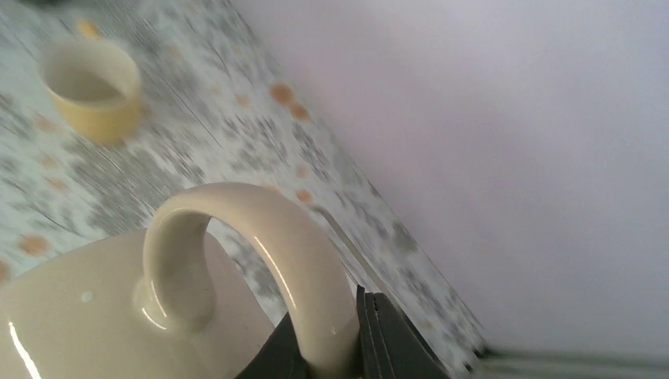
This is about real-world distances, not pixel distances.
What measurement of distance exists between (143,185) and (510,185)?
1.416ft

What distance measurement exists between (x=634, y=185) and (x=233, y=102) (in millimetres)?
479

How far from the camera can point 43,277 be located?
8.5cm

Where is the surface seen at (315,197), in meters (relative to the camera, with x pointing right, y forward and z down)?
(-0.030, 0.501, 0.008)

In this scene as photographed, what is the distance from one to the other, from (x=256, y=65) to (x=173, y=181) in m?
0.232

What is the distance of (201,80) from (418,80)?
307mm

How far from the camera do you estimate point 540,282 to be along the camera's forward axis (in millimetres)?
424

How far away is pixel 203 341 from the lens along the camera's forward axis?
0.095 metres

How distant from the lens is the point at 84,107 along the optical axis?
0.312 m

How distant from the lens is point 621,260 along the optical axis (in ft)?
1.122

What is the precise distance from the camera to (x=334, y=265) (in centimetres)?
7.0

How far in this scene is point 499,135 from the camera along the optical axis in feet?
1.192

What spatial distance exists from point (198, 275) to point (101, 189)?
367mm

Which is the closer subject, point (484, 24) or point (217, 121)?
point (484, 24)

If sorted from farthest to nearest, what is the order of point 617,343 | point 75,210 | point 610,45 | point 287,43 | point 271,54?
point 271,54
point 287,43
point 617,343
point 75,210
point 610,45

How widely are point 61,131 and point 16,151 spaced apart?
4.6cm

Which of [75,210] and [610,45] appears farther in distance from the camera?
[75,210]

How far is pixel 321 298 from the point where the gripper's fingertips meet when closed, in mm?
35

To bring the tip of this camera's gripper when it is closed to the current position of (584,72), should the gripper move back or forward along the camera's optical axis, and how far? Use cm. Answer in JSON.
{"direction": "forward", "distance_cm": 18.8}

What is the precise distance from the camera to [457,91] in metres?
0.372

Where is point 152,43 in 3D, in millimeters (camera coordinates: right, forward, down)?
(-259, 474, -210)

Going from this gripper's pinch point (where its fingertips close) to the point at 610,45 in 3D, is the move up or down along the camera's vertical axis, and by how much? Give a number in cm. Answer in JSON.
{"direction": "up", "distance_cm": 14.9}

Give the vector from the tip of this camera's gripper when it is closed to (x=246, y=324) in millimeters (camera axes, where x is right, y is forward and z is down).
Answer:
(-32, 18, 10)

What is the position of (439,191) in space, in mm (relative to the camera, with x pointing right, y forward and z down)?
(141, 465, -1)

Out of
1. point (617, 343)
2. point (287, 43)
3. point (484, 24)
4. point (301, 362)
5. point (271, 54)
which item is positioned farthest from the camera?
point (271, 54)

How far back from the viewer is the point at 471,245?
0.475m

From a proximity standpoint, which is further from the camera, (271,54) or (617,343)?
(271,54)
